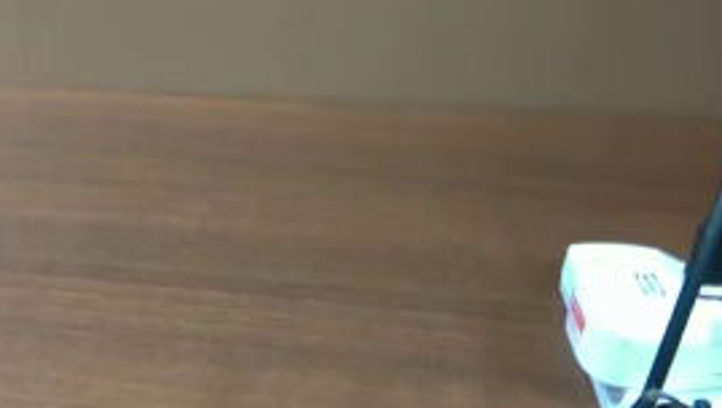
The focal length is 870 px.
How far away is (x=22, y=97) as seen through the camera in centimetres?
60.7

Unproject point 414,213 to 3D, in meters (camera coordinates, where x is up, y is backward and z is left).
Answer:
(-0.004, -0.511, -0.028)

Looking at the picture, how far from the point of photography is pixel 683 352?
1.141ft

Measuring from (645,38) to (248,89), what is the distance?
279 mm

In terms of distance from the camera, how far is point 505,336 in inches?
16.57

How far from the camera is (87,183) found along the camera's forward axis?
507 mm

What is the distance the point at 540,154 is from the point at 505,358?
0.213 m

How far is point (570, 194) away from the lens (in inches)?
21.43

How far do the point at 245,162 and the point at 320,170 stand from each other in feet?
0.156

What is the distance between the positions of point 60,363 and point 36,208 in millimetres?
138

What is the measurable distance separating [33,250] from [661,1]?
0.443 m

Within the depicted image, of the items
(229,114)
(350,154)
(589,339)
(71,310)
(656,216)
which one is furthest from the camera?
(229,114)

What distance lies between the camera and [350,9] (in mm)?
608

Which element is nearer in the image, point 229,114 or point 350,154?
point 350,154

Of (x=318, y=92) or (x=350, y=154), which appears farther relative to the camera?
(x=318, y=92)

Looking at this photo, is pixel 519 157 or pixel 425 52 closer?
pixel 519 157

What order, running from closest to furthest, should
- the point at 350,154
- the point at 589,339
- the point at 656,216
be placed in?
the point at 589,339 < the point at 656,216 < the point at 350,154

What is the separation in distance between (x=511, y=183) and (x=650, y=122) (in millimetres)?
152

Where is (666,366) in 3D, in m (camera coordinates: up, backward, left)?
(-0.057, -0.340, -0.108)

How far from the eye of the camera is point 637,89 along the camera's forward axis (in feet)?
2.130

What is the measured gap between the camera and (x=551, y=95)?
64.8 cm

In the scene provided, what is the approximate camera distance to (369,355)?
1.310 feet

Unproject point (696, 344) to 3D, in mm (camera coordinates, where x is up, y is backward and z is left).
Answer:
(-50, -347, -120)
